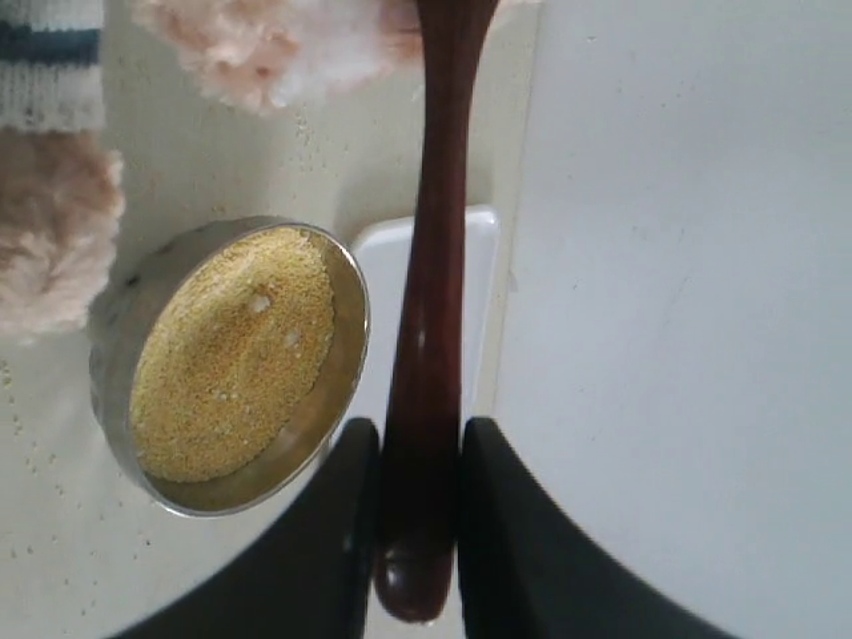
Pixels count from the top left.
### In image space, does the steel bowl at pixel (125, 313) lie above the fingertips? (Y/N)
Y.

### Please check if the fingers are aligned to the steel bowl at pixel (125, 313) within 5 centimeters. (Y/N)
N

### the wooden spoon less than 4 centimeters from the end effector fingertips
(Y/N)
Y

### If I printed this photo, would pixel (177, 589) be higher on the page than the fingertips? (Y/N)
N.

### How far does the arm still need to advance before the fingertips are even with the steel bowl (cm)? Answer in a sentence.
Looking down the gripper's axis, the fingertips are behind the steel bowl by 13.8 centimeters.

